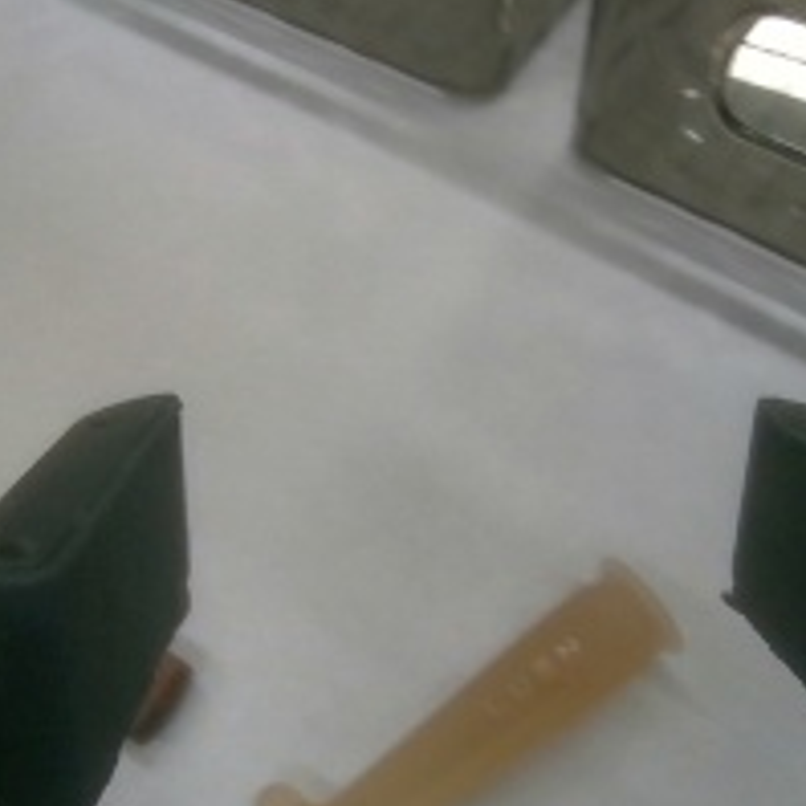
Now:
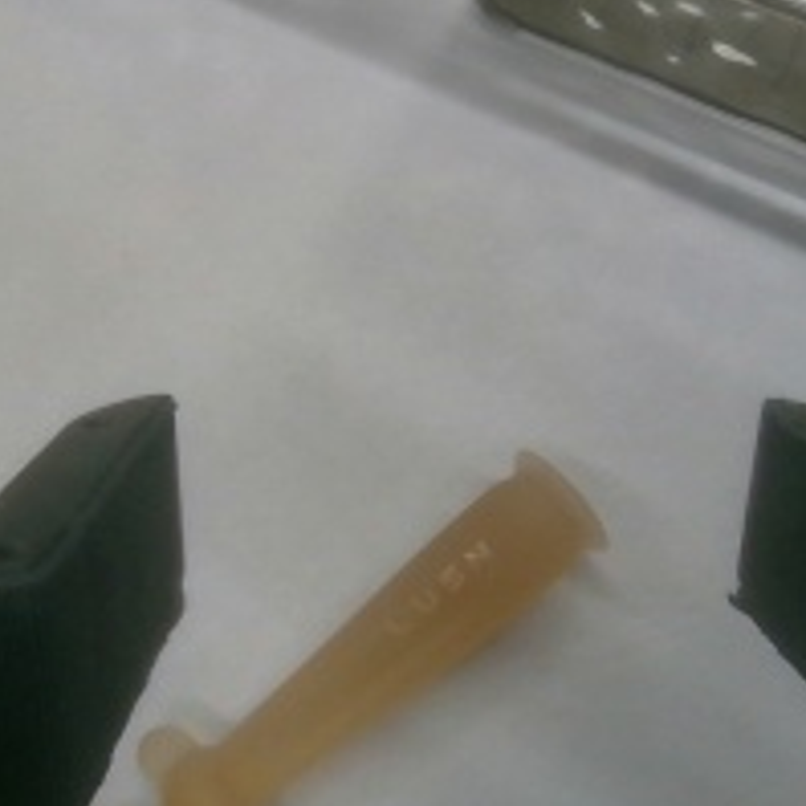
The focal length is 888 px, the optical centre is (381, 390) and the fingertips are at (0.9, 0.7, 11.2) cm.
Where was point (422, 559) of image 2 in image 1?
[517, 649]
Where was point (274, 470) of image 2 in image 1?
[380, 557]
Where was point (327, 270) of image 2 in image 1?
[431, 379]
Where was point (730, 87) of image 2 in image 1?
[799, 241]
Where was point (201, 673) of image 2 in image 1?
[310, 738]
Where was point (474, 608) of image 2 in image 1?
[563, 697]
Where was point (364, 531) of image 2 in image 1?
[460, 619]
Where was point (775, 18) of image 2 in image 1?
out of view
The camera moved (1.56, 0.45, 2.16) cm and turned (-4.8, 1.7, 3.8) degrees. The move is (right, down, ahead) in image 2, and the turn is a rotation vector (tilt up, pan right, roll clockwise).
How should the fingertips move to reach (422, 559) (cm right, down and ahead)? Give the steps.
In image 1: (517, 649)
Lens distortion: small
With the camera's turn undone = (517, 649) rotated by (4.8, -1.7, -3.8) degrees = (502, 561)
Disparity in x = 502 - 422 = 80 px
Pixels from centre = 502 - 381 = 121 px
Depth = (focal length × move right - pixels from centre × move ahead) / disparity = (888 × 1.56 - 121 × 2.16) / 80 = (1385.28 - 261.36) / 80 = 1123.92 / 80 = 14.0 cm
Right of the camera = (x - centre x) × depth / focal length = (422 - 381) × 14.0 / 888 = 0.6 cm
Down from the camera = (y - centre y) × depth / focal length = (559 - 390) × 14.0 / 888 = 2.7 cm
From the fingertips = (right, down, depth) - fingertips = (0.6, 2.7, 14.0) - (0.9, 0.7, 11.2) = (-0.3, 2.0, 2.8) cm
Is that point where the fingertips would close? no
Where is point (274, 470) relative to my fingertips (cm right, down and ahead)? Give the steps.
In image 1: (380, 557)
Lens distortion: small
With the camera's turn undone = (380, 557) rotated by (4.8, -1.7, -3.8) degrees = (362, 482)
Disparity in x = 362 - 274 = 88 px
Pixels from centre = 362 - 381 = -19 px
Depth = (focal length × move right - pixels from centre × move ahead) / disparity = (888 × 1.56 - (-19) × 2.16) / 88 = (1385.28 - (-41.04)) / 88 = 1426.32 / 88 = 16.2 cm
Right of the camera = (x - centre x) × depth / focal length = (274 - 381) × 16.2 / 888 = -2.0 cm
Down from the camera = (y - centre y) × depth / focal length = (470 - 390) × 16.2 / 888 = 1.5 cm
From the fingertips = (right, down, depth) - fingertips = (-2.0, 1.5, 16.2) - (0.9, 0.7, 11.2) = (-2.9, 0.8, 5.0) cm
Is that point where the fingertips would close? no
